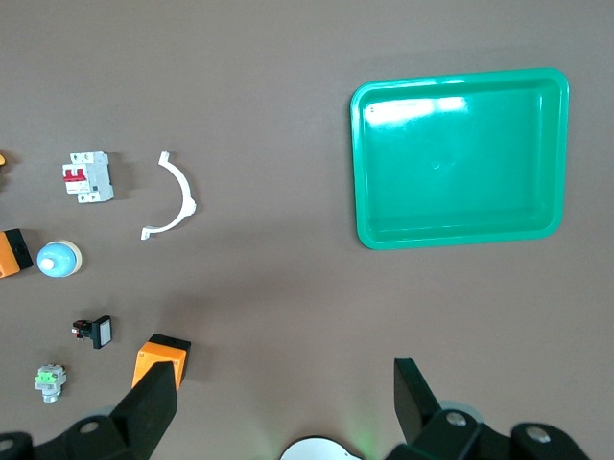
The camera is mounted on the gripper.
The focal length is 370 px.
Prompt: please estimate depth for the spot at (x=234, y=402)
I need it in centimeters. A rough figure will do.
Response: 70 cm.

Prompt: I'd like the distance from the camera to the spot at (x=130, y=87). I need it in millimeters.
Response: 591 mm.

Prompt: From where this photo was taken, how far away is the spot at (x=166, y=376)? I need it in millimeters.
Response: 139 mm.

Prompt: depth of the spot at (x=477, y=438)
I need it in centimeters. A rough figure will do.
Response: 10 cm.

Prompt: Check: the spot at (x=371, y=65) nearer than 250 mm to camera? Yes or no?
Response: No.

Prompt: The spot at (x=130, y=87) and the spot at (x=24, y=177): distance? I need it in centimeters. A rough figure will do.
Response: 24 cm.

